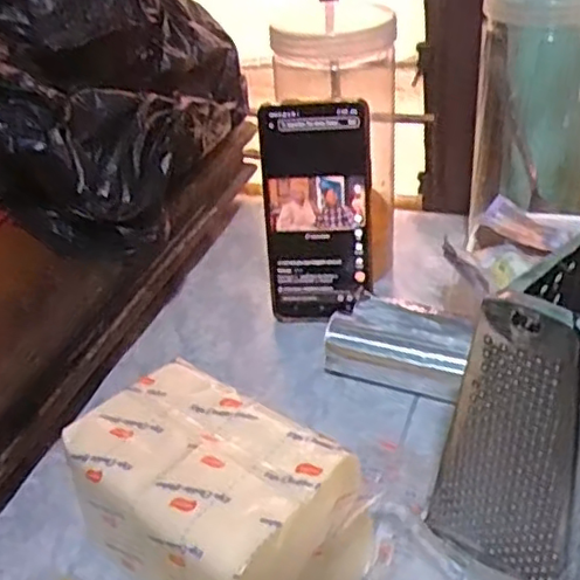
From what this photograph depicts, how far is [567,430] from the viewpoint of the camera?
1.013 feet

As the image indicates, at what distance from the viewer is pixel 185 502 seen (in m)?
0.340

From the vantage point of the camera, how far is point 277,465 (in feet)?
1.163

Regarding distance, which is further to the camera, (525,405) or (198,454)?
(198,454)

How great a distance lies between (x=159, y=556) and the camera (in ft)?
1.147

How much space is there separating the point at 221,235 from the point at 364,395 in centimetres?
25.6

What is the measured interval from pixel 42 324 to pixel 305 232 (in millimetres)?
197

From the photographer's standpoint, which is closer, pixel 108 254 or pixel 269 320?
pixel 108 254

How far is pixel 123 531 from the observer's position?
369mm

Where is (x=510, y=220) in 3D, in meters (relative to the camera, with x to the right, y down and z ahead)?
(0.170, -0.054, 0.574)

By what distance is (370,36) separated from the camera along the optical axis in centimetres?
51.4

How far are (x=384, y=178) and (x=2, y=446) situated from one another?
0.331 metres

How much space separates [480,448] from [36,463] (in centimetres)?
27.9

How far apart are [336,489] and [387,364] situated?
0.152 meters

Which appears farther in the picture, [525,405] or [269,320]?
[269,320]

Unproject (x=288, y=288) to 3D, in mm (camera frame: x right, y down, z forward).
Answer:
(-1, -1, 562)

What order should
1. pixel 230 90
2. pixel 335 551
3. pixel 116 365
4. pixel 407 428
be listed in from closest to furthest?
pixel 335 551 < pixel 407 428 < pixel 116 365 < pixel 230 90

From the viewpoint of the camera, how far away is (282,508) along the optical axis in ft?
1.098

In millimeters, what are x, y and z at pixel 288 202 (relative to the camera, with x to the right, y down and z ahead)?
(-1, -63, 532)

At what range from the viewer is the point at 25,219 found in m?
0.550

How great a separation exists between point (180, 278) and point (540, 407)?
1.220 ft

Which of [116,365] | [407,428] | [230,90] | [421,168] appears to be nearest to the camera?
[407,428]

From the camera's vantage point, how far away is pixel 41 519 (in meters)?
0.439
